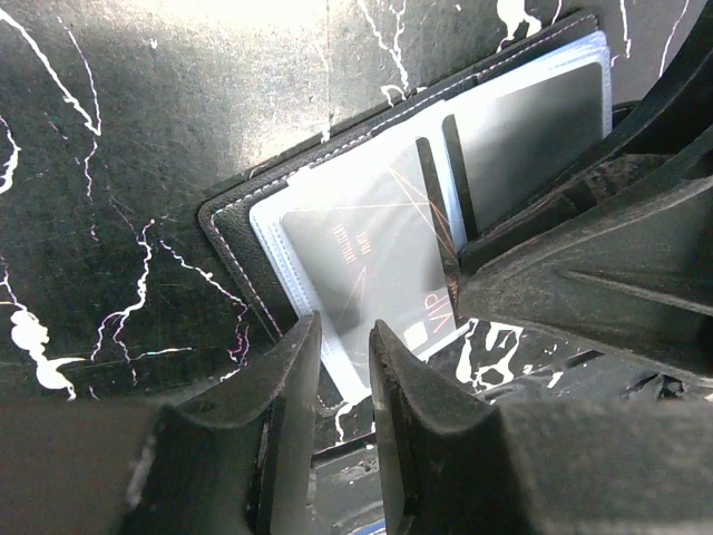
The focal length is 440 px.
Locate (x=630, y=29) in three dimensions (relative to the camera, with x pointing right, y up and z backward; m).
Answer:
(0.110, 0.094, -0.168)

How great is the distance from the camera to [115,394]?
14.2 cm

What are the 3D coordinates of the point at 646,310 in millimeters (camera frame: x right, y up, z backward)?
(92, -12, -134)

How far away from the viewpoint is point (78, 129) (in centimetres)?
10.8

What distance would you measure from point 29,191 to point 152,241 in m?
0.032

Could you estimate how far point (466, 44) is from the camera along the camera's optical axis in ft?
0.466

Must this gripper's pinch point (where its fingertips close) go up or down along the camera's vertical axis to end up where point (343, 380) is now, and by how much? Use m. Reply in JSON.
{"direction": "down", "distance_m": 0.024}

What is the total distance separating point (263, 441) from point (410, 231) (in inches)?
4.17

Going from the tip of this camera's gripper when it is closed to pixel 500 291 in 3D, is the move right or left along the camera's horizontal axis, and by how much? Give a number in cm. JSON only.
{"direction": "right", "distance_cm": 5.2}

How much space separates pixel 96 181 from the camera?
11.4cm

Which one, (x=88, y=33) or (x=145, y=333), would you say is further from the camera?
(x=145, y=333)

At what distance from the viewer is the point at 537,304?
0.143m

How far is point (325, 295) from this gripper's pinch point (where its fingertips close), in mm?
12

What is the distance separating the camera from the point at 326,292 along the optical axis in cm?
15.1

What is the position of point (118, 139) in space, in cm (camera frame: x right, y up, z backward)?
(-6.0, 3.4, -11.3)

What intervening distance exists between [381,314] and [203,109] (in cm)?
9.1

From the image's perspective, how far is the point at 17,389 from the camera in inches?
5.04

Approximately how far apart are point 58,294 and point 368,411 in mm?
130

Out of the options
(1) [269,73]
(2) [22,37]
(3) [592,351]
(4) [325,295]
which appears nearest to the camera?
(2) [22,37]

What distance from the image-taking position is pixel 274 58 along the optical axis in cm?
12.0

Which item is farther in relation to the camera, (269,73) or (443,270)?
(443,270)

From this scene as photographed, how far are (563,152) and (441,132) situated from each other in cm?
5.5

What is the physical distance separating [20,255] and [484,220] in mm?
147

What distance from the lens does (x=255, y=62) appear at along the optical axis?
0.389ft

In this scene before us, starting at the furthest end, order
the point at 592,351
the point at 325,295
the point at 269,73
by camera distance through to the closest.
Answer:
the point at 592,351, the point at 325,295, the point at 269,73

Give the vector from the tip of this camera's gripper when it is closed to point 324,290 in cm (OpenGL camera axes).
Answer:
(-0.6, 1.2, -0.1)
